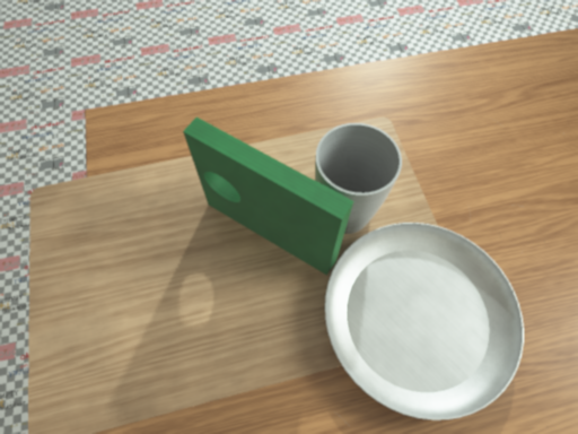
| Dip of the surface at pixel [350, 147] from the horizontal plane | 86 degrees |
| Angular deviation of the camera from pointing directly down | 26 degrees |
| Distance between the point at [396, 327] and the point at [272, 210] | 18.7 centimeters |
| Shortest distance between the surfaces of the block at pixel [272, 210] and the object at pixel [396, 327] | 0.4 centimeters |
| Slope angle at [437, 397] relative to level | 22 degrees |
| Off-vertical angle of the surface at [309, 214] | 0 degrees |
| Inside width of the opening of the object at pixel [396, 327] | 20.4 centimeters |
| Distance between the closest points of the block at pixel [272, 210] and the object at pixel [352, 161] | 2.0 centimeters |
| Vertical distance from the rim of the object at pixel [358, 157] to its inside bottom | 11.3 centimeters |
